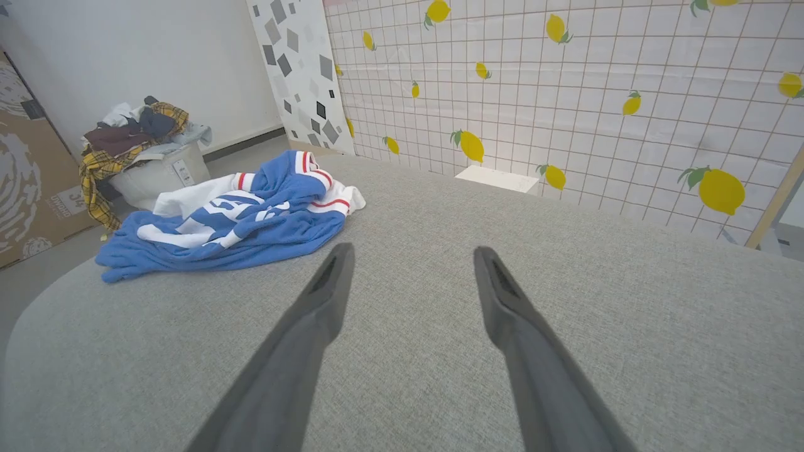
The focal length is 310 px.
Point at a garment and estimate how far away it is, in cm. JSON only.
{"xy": [244, 220], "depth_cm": 29.6}
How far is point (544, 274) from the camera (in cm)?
25.2
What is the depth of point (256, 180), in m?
0.36
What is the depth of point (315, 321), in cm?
7.8
